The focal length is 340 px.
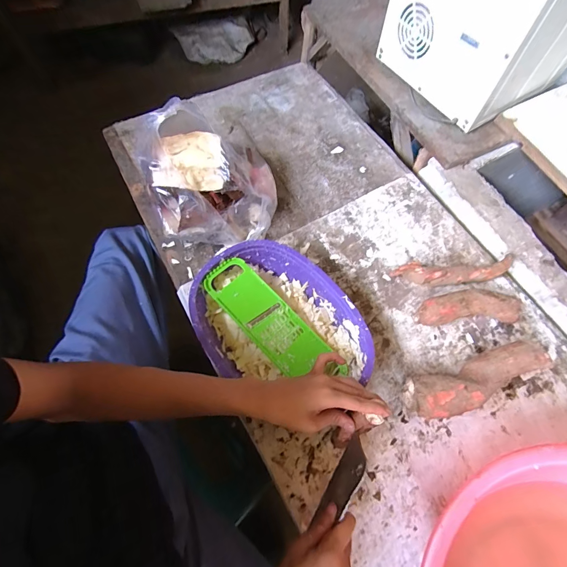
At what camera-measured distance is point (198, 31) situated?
1.77m

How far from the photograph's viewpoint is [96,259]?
635mm

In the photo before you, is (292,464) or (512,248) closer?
(292,464)

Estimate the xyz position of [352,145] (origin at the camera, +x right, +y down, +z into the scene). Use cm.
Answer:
(15.7, -31.6, 77.3)

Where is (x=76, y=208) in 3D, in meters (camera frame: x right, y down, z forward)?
(-0.821, -0.298, 1.348)

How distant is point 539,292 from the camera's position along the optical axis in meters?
0.62

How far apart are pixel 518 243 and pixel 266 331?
0.52m

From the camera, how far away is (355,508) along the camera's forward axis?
1.560ft

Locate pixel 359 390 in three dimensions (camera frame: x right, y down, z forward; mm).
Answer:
(101, 143, 445)

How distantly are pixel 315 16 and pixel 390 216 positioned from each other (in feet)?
2.21

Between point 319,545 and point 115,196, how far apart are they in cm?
144.2

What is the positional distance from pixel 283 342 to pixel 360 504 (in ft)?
0.83

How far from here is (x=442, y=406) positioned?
1.588 feet

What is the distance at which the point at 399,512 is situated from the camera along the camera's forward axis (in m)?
0.47

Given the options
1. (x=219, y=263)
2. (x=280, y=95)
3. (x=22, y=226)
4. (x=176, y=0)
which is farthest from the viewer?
(x=176, y=0)

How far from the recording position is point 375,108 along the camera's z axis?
1871 millimetres

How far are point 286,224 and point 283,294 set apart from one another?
0.559ft

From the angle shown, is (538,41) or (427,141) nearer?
(538,41)

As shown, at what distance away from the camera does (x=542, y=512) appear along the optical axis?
44.5 cm

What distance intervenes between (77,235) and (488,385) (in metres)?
1.42

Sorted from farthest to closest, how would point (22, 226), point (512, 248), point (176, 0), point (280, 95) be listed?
point (176, 0) → point (22, 226) → point (280, 95) → point (512, 248)

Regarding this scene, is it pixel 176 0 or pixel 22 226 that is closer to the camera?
pixel 22 226

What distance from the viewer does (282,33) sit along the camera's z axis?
174.8cm
